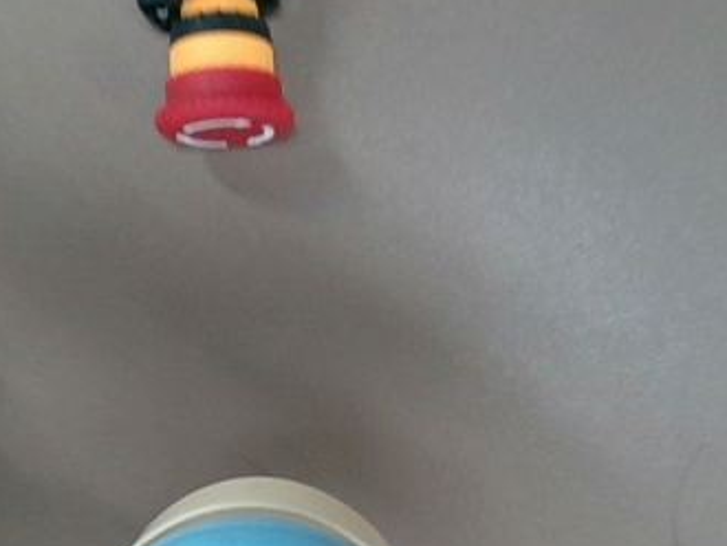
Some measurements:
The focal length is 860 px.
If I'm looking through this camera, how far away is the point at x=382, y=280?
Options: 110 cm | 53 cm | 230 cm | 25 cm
25 cm

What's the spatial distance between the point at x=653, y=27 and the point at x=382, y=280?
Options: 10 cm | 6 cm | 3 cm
10 cm

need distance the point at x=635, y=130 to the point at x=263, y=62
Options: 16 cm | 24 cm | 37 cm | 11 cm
11 cm

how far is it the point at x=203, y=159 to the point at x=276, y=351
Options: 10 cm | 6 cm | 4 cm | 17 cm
6 cm

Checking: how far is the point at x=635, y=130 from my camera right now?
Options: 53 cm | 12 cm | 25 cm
25 cm

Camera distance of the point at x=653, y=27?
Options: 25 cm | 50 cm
25 cm

